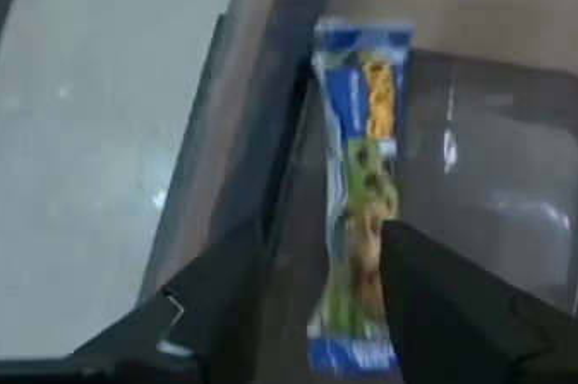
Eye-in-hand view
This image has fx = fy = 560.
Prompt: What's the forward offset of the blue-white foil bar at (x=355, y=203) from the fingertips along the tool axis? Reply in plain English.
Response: To be level with the blue-white foil bar at (x=355, y=203), the gripper must still advance 9.0 cm.

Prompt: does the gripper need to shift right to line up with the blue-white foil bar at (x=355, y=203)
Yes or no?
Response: yes

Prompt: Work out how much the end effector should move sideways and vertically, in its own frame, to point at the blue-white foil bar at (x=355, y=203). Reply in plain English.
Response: The alignment correction needed for the blue-white foil bar at (x=355, y=203) in the gripper's frame is 2.1 cm right and 3.5 cm down.

